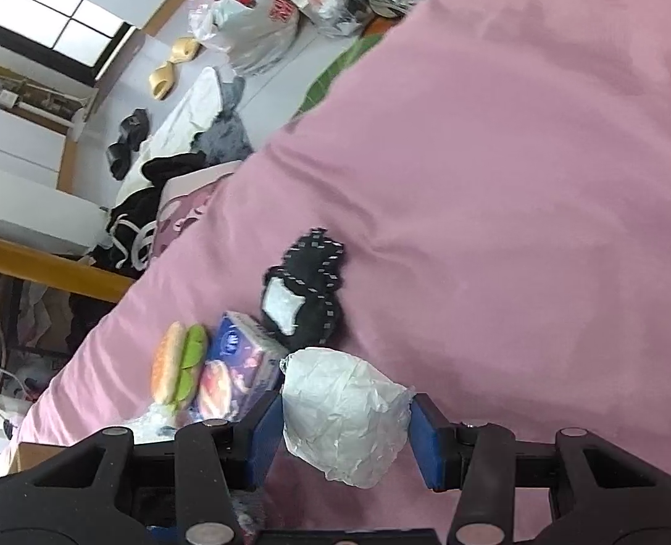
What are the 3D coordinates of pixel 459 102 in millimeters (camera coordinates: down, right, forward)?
(-77, 55, 192)

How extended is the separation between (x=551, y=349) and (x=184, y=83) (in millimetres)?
1631

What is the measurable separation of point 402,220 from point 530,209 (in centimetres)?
6.0

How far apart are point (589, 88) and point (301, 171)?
159 millimetres

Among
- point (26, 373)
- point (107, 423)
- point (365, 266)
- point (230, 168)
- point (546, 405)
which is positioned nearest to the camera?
point (546, 405)

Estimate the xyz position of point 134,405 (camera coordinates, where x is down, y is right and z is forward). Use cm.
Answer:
(10.2, -15.7, 32.2)

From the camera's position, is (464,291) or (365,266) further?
(365,266)

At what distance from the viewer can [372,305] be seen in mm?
199

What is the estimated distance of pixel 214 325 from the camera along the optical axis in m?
0.273

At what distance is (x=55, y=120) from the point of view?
226.6 cm

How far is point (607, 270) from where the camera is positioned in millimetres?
134

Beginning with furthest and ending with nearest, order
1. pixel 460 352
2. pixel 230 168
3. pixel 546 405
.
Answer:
pixel 230 168
pixel 460 352
pixel 546 405

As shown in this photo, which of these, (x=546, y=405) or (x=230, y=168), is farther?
(x=230, y=168)

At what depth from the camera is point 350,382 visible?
12.5 cm

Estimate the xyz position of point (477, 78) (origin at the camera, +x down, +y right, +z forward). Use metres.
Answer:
(-0.088, 0.063, 0.187)

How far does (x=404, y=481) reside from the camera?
166 mm

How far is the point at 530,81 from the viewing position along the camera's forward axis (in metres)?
0.167

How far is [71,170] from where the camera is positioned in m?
2.170

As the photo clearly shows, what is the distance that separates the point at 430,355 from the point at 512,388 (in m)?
0.037

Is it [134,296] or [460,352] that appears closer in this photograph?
[460,352]

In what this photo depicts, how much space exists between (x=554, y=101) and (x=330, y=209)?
121mm

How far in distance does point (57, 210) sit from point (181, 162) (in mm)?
647

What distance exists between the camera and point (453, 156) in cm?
18.9
